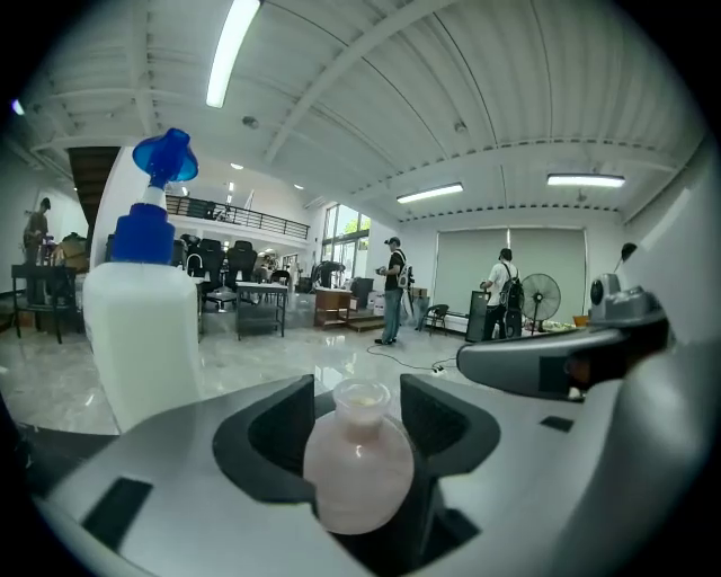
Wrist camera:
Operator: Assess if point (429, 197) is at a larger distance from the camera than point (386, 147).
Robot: Yes
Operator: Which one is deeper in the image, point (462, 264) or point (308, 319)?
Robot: Point (462, 264)
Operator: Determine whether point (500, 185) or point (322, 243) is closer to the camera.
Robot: Point (500, 185)
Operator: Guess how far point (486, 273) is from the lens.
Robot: 11.7 ft
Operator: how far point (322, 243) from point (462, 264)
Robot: 15.1 ft
